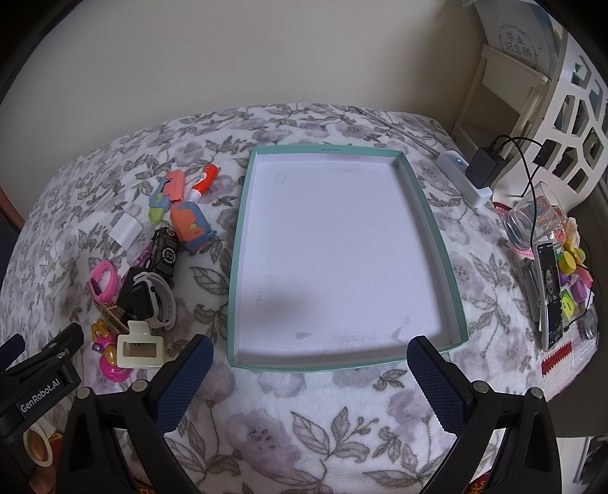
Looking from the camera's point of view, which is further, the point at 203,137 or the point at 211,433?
the point at 203,137

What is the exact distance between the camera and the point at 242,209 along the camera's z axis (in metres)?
0.255

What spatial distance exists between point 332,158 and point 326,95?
10.47 inches

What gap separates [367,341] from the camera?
0.710 ft

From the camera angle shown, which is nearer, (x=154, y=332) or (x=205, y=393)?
(x=205, y=393)

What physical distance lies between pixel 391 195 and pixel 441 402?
0.951ft

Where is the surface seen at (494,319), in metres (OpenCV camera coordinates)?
(0.240, 0.067, 0.226)

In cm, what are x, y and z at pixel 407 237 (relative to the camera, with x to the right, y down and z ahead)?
(12.4, -3.8, 27.3)

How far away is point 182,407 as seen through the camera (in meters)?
0.069

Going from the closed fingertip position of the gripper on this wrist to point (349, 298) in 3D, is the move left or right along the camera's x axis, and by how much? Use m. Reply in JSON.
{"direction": "right", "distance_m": 0.041}

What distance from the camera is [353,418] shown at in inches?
7.20

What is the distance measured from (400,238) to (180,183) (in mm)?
317

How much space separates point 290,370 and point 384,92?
601mm

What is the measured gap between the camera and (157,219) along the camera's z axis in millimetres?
272

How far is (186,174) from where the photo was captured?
0.322m

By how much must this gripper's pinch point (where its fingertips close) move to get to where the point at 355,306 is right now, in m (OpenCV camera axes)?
(0.046, 0.003, 0.103)

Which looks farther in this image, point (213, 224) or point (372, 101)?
point (372, 101)

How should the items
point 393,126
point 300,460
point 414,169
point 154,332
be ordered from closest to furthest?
point 300,460 < point 154,332 < point 414,169 < point 393,126

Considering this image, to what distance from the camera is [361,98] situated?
0.447 metres

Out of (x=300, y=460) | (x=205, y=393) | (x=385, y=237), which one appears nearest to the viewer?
(x=300, y=460)

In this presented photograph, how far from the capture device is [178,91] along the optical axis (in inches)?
15.06

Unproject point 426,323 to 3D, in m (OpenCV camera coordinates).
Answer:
(0.128, 0.060, 0.225)

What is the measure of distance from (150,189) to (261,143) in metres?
0.207

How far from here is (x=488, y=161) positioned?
24.9 centimetres

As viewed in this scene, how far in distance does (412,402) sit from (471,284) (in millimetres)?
166

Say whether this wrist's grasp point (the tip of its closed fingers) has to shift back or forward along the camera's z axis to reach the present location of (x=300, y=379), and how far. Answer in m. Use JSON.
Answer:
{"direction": "forward", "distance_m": 0.071}

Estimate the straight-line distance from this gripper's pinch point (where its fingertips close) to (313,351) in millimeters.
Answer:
93
